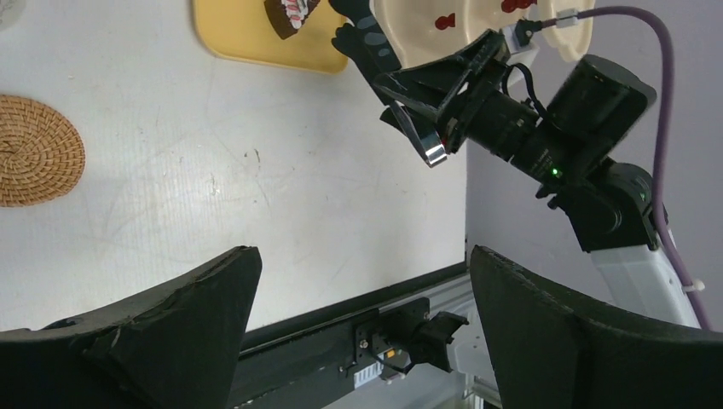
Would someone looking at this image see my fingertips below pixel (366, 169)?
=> Yes.
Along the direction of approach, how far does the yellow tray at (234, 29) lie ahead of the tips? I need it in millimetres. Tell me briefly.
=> Roughly 371 millimeters ahead of the tips.
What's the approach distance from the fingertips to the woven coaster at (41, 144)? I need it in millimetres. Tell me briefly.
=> Still 176 millimeters.
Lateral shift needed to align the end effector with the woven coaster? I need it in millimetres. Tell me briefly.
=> For the woven coaster: 297 millimeters left.
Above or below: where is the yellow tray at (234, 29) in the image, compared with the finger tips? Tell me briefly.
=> The yellow tray at (234, 29) appears above the finger tips in the image.
